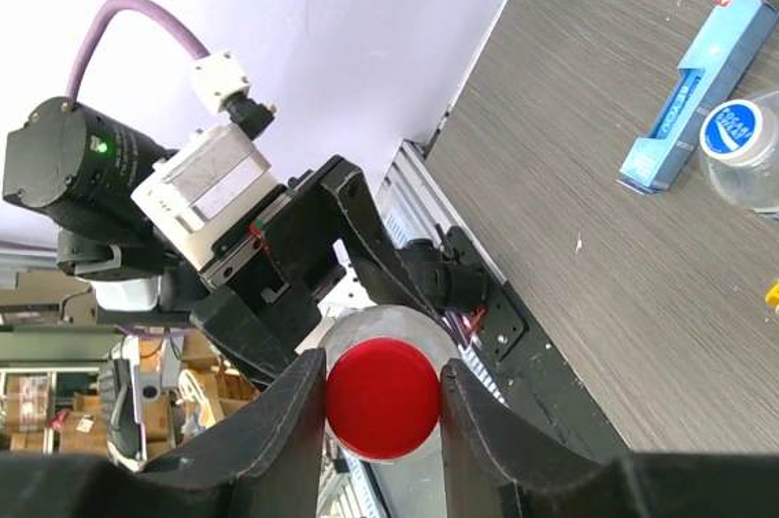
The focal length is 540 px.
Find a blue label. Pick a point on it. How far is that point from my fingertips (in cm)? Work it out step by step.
Where the fingertips would meet: pixel (384, 359), depth ≈ 14.9 cm
Blue label: pixel (728, 130), depth ≈ 26.4 cm
Forward = object depth − fingertip depth = 26.4 − 14.9 = 11.5 cm
Right of the fingertips ≈ 16.9 cm
Down from the fingertips ≈ -9.9 cm
Straight-line distance = √(forward² + right² + down²) = √(11.5² + 16.9² + (-9.9)²) = 22.7 cm
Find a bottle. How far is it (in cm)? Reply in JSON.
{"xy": [765, 156], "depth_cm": 26.3}
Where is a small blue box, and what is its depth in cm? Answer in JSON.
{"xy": [741, 21], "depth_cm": 41.8}
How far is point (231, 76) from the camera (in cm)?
22.6
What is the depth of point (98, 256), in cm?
33.7
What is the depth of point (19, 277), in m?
0.777
